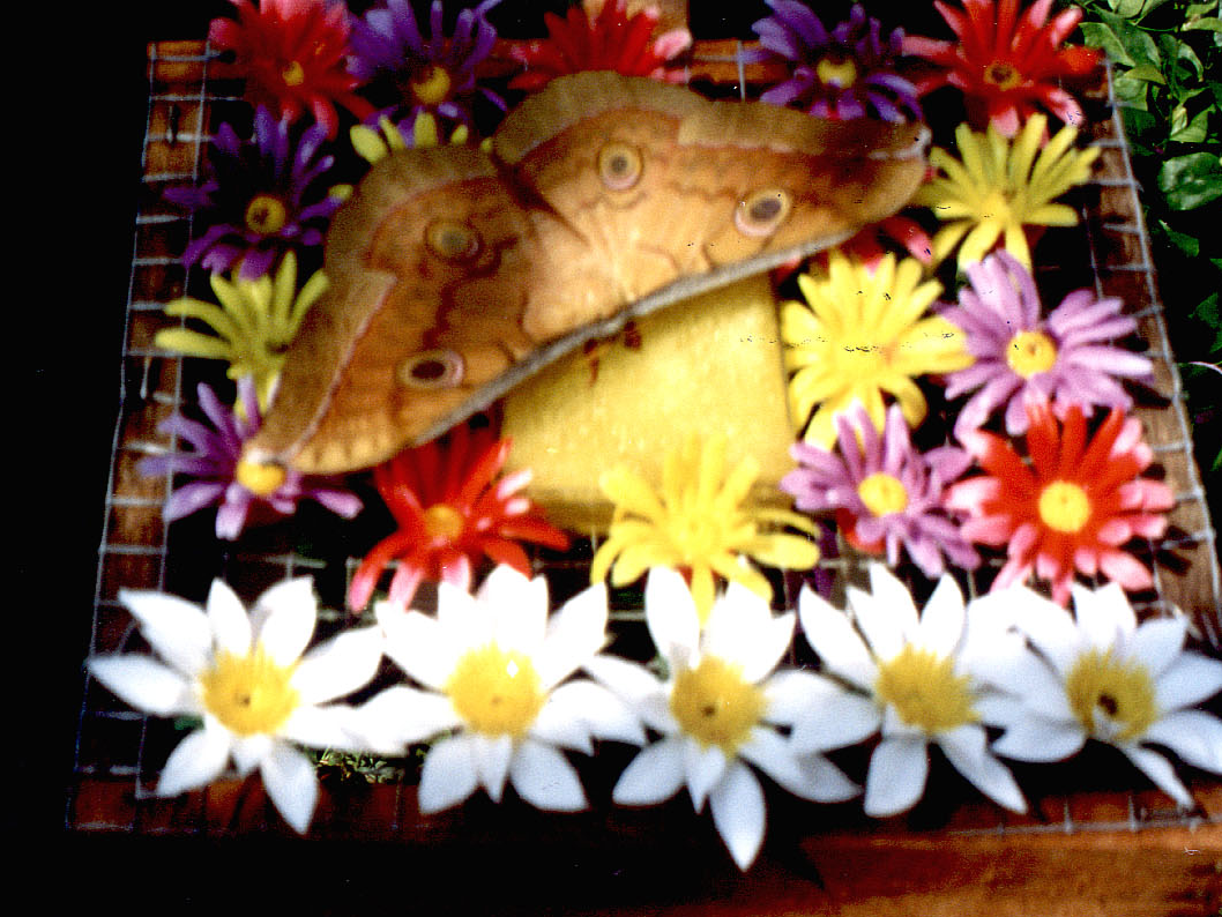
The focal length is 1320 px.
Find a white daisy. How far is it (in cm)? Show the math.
Pixel: (731, 714)
Opposite edges: (648, 578), (811, 800)
Size in the image = sqrt((811 - 648)^2 + (800 - 578)^2) = 275 px
True size: about 5.0 cm
Depth = focal length * true size / size in the image = 1320 * 5.0 / 275 = 24.0 cm
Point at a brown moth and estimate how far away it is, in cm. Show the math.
Pixel: (554, 248)
Opposite edges: (251, 442), (914, 124)
Size in the image = sqrt((914 - 251)^2 + (442 - 124)^2) = 735 px
True size: about 13.7 cm
Depth = focal length * true size / size in the image = 1320 * 13.7 / 735 = 24.6 cm
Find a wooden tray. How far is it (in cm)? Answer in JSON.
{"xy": [649, 848], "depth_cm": 24.3}
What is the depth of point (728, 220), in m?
0.246
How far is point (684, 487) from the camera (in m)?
0.245
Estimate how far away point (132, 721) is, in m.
0.251
